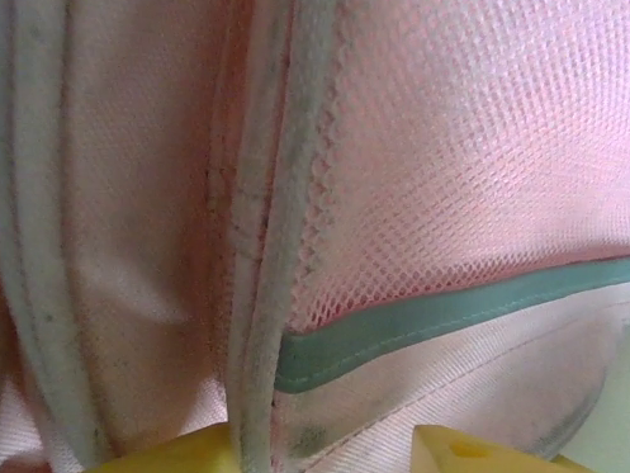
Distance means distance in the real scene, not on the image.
The distance from the spot at pixel (x=160, y=280) to the spot at pixel (x=195, y=89) is 1.2 in.
Relative to the camera, the spot at pixel (x=195, y=89) sits at a depth of 3.0 in.
In the real scene, the spot at pixel (x=336, y=242) and the spot at pixel (x=152, y=10) are separated by 1.6 in, point to point.
Relative to the camera, the spot at pixel (x=12, y=386) sits at a depth of 3.4 in.
The distance between the lens and the spot at pixel (x=336, y=242) is 3.0 in.
